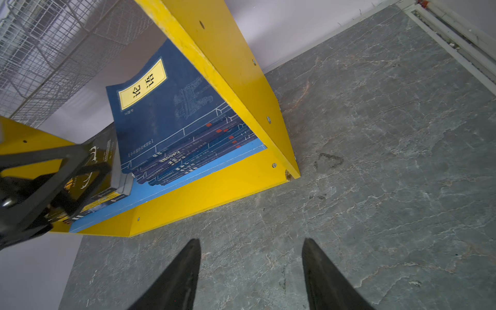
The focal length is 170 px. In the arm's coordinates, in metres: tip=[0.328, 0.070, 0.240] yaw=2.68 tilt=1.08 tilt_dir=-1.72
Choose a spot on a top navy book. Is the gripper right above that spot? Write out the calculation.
Top navy book: pixel (166, 105)
Going straight down, the gripper lands at: (323, 253)
Gap right in the picture ≈ -0.125 m
Gap up in the picture ≈ 0.158 m
Picture right, in the arm's axes = (cos(yaw), sin(yaw)) = (cos(2.68), sin(2.68)) = (-0.895, 0.445)
Picture up, in the arm's axes = (-sin(yaw), cos(yaw)) = (-0.445, -0.895)
Move = gap right × picture right + gap up × picture up = -0.125 × (-0.895, 0.445) + 0.158 × (-0.445, -0.895) = (0.042, -0.197) m
Target = tip + move = (0.328, 0.070) + (0.042, -0.197) = (0.370, -0.127) m
Distance to move = √(0.042² + (-0.197)²) = 0.201 m
Lined up (within 0.02 m)? 0.201 ≥ 0.02, so no
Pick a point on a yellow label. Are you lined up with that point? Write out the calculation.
Yellow label: pixel (130, 95)
Going straight down, the gripper lands at: (323, 253)
Gap right in the picture ≈ -0.194 m
Gap up in the picture ≈ 0.192 m
Picture right, in the arm's axes = (cos(yaw), sin(yaw)) = (cos(2.68), sin(2.68)) = (-0.895, 0.445)
Picture up, in the arm's axes = (-sin(yaw), cos(yaw)) = (-0.445, -0.895)
Move = gap right × picture right + gap up × picture up = -0.194 × (-0.895, 0.445) + 0.192 × (-0.445, -0.895) = (0.088, -0.258) m
Target = tip + move = (0.328, 0.070) + (0.088, -0.258) = (0.416, -0.188) m
Distance to move = √(0.088² + (-0.258)²) = 0.273 m
Lined up (within 0.02 m)? 0.273 ≥ 0.02, so no
